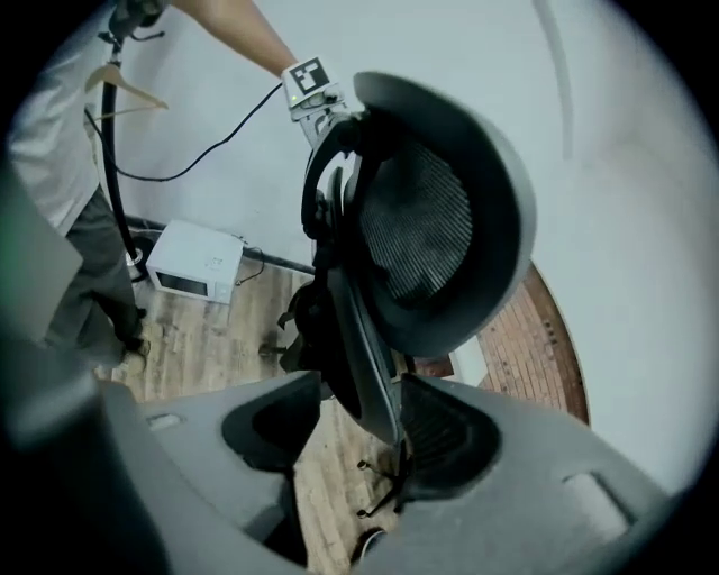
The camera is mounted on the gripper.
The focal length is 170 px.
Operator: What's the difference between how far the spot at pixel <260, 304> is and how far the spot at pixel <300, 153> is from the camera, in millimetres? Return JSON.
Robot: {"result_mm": 414}
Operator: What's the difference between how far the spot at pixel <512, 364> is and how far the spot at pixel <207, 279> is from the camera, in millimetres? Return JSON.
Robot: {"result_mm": 369}
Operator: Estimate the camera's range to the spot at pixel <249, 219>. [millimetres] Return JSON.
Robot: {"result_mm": 873}
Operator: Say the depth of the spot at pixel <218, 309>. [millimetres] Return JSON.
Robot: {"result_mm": 862}
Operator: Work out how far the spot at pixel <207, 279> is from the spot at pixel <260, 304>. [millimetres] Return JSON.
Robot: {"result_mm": 432}
